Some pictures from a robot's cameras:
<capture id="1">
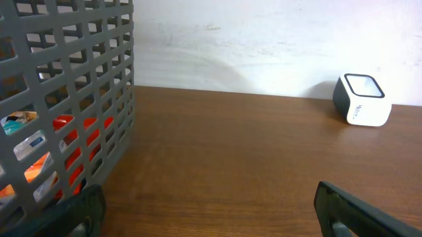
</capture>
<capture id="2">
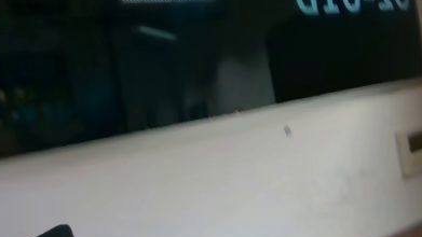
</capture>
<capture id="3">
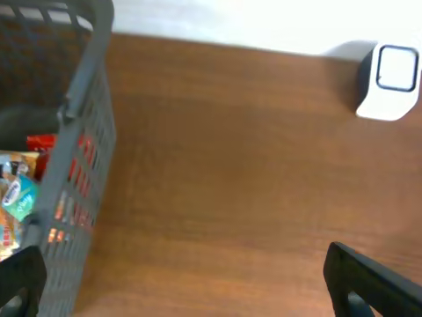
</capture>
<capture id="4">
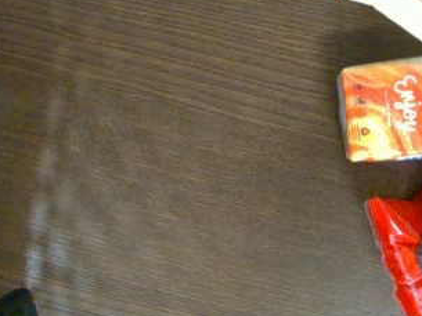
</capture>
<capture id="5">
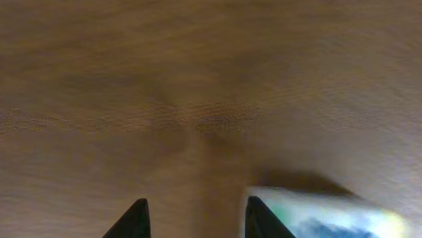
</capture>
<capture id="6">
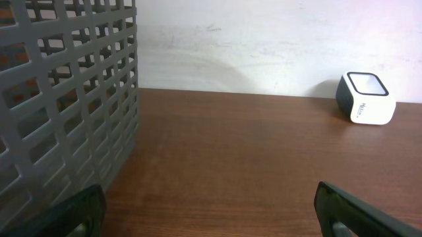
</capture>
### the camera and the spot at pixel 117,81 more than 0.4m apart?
no

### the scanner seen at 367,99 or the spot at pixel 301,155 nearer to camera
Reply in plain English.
Looks like the spot at pixel 301,155.

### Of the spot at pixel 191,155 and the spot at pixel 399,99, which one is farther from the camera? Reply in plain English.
The spot at pixel 399,99 lies farther out.

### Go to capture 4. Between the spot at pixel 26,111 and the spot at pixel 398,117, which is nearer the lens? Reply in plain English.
The spot at pixel 398,117 is nearer the lens.

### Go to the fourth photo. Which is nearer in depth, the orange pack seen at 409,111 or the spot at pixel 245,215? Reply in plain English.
The orange pack seen at 409,111, I think.

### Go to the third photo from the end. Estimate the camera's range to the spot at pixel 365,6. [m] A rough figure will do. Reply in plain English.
About 0.26m from the camera.

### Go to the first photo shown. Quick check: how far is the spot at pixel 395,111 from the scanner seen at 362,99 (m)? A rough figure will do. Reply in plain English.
They're about 0.19m apart.

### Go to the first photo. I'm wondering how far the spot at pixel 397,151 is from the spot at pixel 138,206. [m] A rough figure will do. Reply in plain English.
Just about 0.48m.

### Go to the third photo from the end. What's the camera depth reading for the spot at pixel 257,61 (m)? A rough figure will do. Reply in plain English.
Approximately 0.28m.

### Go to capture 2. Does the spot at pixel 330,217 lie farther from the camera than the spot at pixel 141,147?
yes

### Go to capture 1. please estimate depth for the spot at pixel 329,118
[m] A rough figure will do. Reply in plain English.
Its depth is about 0.52m.

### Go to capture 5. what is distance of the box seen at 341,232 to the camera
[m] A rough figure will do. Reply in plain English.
The box seen at 341,232 sits about 0.14m away.

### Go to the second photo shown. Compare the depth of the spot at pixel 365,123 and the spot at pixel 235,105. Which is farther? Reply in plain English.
The farther one is the spot at pixel 365,123.

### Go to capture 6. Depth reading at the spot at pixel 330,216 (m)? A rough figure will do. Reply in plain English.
Somewhere near 0.08m.

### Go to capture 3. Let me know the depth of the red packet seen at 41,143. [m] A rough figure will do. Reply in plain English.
About 0.44m.

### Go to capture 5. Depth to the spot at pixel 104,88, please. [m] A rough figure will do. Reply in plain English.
Depth: 0.13m.

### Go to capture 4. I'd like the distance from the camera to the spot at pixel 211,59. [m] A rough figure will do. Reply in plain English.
0.29m from the camera.

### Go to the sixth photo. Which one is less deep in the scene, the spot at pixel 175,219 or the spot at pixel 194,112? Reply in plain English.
The spot at pixel 175,219 is nearer the lens.

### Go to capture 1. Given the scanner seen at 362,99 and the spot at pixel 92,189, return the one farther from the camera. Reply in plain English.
Probably the scanner seen at 362,99.

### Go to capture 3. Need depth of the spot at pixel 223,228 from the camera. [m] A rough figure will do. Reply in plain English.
I'd say 0.49m.

